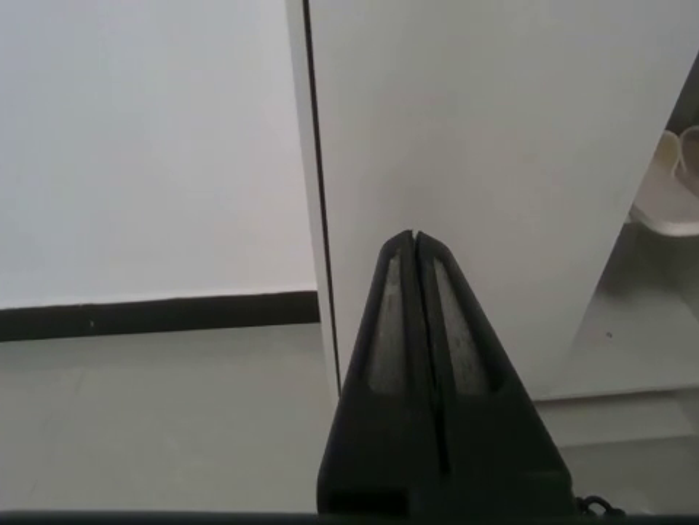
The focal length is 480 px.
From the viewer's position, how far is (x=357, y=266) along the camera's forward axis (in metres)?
0.411

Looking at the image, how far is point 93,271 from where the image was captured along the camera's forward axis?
2.664 feet

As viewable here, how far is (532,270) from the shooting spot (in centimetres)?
43.4

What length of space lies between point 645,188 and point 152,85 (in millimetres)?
604

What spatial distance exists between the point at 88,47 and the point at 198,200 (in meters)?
0.234

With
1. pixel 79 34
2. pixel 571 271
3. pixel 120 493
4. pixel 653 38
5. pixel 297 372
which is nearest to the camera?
pixel 653 38

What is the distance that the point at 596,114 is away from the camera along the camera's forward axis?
1.099 feet

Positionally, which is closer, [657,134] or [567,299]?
[657,134]

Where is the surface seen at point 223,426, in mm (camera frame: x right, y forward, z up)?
(-197, 758, -259)

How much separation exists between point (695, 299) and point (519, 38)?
23.32 inches

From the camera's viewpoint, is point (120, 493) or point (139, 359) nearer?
point (120, 493)

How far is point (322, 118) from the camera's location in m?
0.322

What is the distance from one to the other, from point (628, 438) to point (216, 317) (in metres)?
0.712

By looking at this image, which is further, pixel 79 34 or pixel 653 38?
pixel 79 34

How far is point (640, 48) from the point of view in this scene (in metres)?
0.305

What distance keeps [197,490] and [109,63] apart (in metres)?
0.583

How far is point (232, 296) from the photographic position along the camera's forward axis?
0.849 metres

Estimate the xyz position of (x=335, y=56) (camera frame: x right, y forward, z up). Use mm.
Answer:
(-8, 296, 127)

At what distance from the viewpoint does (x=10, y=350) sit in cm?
88.5

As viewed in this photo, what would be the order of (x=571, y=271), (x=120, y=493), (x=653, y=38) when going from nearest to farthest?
(x=653, y=38) → (x=571, y=271) → (x=120, y=493)

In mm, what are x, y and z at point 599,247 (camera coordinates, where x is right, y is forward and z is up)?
(229, 421, 14)

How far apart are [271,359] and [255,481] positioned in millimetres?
209

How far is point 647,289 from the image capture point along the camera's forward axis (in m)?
0.724
